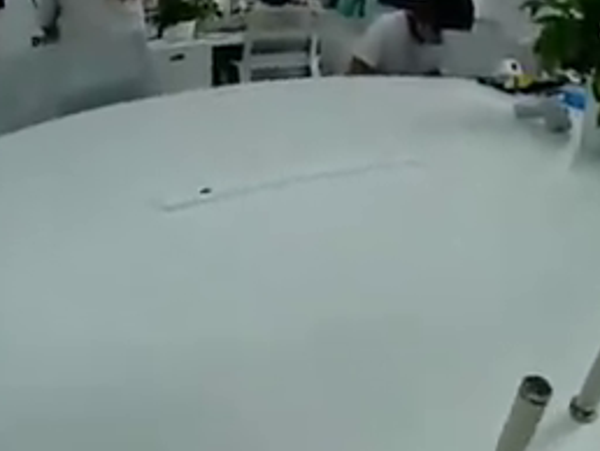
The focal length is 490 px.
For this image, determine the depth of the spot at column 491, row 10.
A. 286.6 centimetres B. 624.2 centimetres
B

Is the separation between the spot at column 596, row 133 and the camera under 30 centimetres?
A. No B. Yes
A

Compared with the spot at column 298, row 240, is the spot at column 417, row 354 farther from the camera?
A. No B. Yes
A

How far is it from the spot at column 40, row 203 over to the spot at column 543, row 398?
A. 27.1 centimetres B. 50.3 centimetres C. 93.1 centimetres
B

